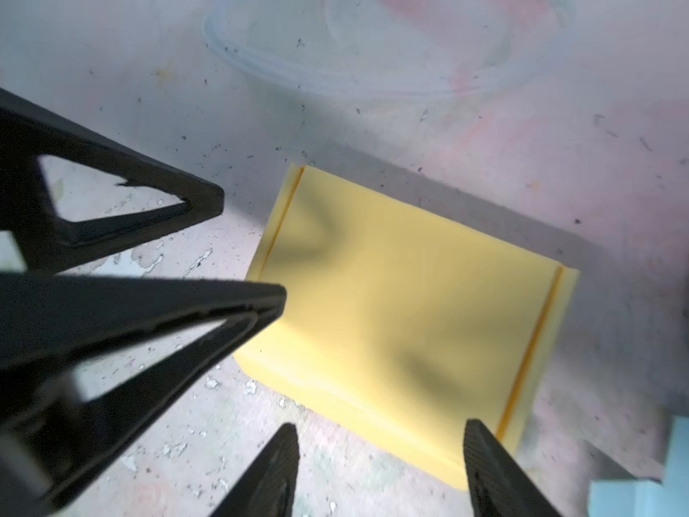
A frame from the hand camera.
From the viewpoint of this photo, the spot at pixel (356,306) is 0.149 meters away.
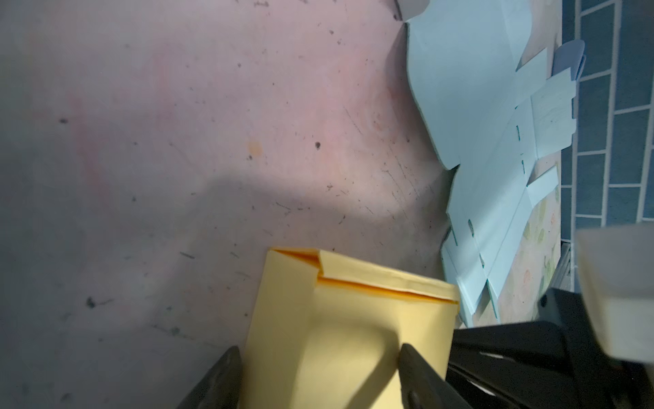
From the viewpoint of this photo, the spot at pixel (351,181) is 0.130 meters away.
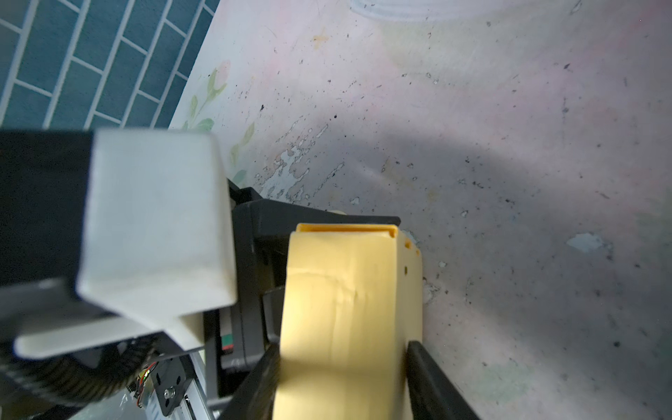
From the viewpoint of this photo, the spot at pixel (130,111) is 0.442 meters away.
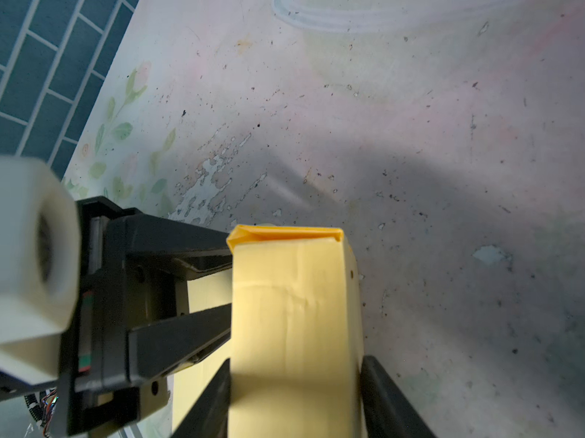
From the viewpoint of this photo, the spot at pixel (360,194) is 0.182 meters away.
